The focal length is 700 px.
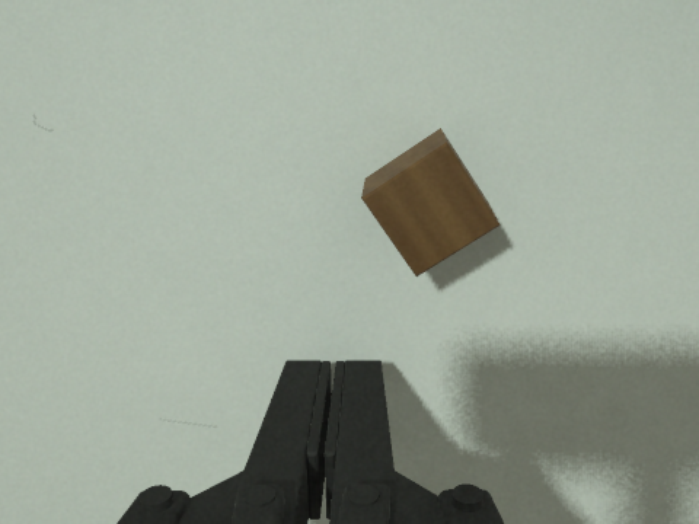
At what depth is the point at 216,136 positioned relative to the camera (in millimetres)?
145

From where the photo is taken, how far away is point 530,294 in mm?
151

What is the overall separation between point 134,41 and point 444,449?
112 millimetres

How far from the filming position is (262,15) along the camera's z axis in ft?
0.448

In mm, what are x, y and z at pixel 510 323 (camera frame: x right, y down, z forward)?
(36, 14, 154)

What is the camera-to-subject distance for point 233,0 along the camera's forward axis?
0.446ft

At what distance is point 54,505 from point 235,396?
57 millimetres

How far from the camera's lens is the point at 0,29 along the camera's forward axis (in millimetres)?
141

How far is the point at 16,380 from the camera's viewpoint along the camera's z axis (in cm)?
16.6

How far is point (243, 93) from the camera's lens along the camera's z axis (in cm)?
14.2

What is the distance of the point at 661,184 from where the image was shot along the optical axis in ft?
0.466

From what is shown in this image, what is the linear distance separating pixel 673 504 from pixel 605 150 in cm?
8.9

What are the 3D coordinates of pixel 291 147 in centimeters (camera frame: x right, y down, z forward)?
(-1.2, -2.3, 14.4)

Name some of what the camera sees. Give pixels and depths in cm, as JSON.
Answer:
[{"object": "cube", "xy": [428, 203], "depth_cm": 12.7}]
